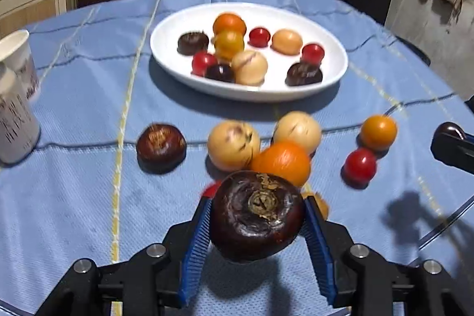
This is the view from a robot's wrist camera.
Q1. Can you tell whether the dark brown fruit at [257, 212] is broader than 2 centimeters? Format: JSON
A1. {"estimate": true}

Q2. depth check: the white plate vs the dark brown fruit at [257, 212], which is farther
Format: JSON
A2. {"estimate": "white plate"}

Q3. Measure the straight-line distance from the dark brown fruit at [257, 212] to the white plate at [200, 17]. Answer in centimeters. Format: JSON
A3. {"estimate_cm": 34.6}

